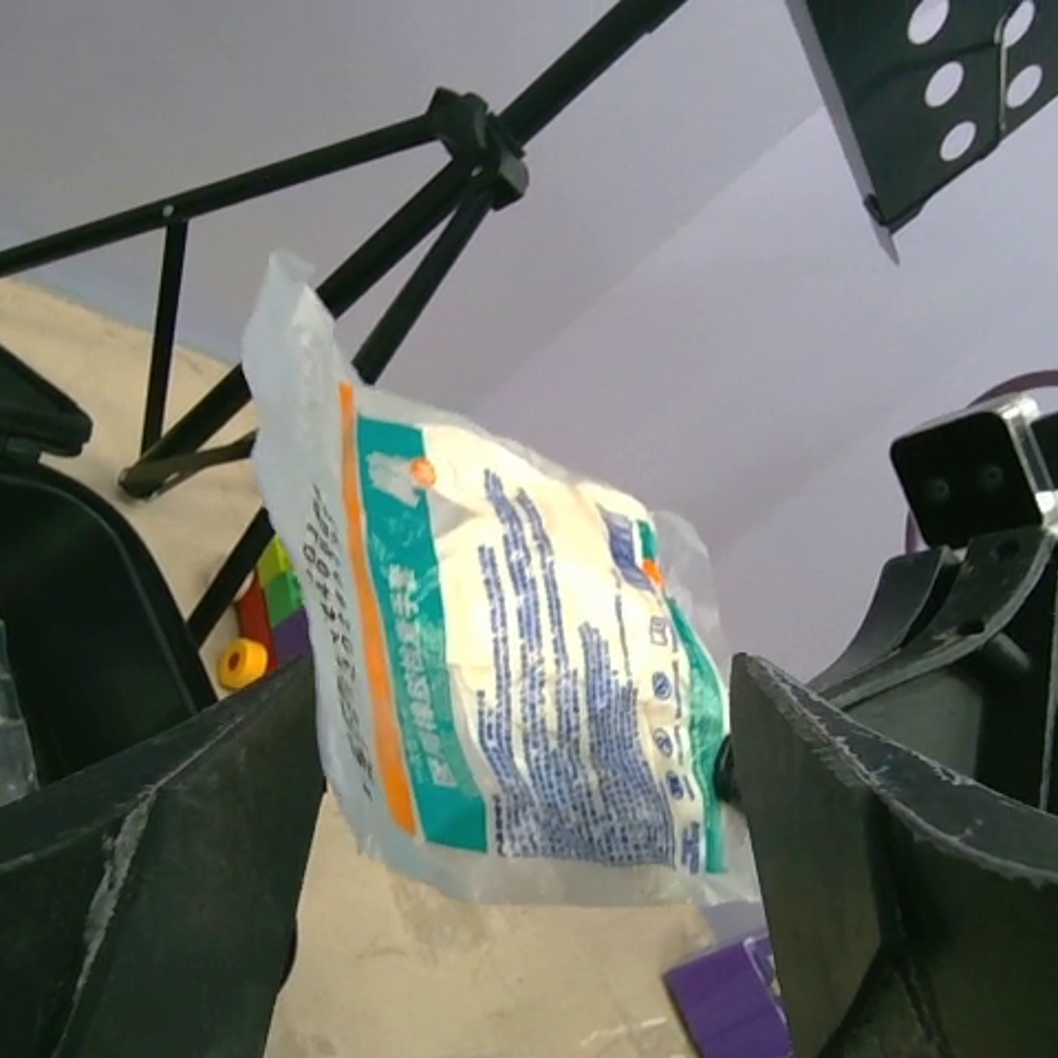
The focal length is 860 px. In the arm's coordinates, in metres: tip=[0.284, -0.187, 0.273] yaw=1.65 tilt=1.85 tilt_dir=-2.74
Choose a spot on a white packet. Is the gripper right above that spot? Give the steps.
White packet: at (521, 664)
Where the gripper would land: (528, 677)
Error right in the image ≈ -0.004 m
Error up in the image ≈ -0.005 m
Image right, in the arm's axes = (cos(yaw), sin(yaw)) = (cos(1.65), sin(1.65)) = (-0.079, 0.997)
Image up, in the arm's axes = (-sin(yaw), cos(yaw)) = (-0.997, -0.079)
Move = error right × image right + error up × image up = -0.004 × (-0.079, 0.997) + (-0.005) × (-0.997, -0.079) = (0.005, -0.004) m
Goal = tip + move = (0.284, -0.187) + (0.005, -0.004) = (0.289, -0.191) m
Length of the move = √(0.005² + (-0.004)²) = 0.006 m
Lined up (within 0.02 m)? 0.006 < 0.02, so yes
